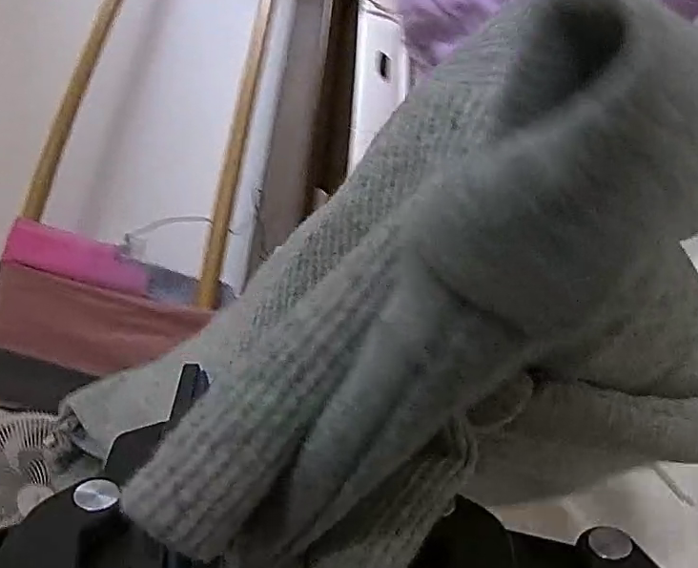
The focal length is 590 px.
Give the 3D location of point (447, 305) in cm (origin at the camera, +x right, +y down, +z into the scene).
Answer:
(1.2, 0.3, 7.2)

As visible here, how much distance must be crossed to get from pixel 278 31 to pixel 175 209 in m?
0.916

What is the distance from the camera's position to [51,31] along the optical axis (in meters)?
1.559

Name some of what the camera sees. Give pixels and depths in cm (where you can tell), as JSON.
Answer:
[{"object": "grey garment", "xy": [496, 232]}, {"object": "fan", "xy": [14, 471]}, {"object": "wooden rack", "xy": [252, 71], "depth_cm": 162.6}]

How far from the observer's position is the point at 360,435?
72 millimetres

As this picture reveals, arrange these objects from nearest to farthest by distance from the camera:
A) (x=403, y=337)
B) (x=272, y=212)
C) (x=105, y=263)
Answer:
(x=403, y=337) → (x=105, y=263) → (x=272, y=212)

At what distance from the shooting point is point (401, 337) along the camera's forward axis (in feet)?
0.237

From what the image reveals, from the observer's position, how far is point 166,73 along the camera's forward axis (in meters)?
1.792

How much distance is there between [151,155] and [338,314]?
1.777 metres

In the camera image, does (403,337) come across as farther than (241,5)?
No

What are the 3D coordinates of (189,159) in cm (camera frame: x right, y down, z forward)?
(-49.7, -38.9, 176.8)

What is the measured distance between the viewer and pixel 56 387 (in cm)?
115.2

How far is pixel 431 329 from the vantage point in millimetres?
72

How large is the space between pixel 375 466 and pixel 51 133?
4.910 feet

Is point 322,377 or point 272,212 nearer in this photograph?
point 322,377

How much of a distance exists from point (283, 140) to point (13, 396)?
1.128 m

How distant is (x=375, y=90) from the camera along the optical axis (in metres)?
1.806

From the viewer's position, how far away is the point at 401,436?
73mm
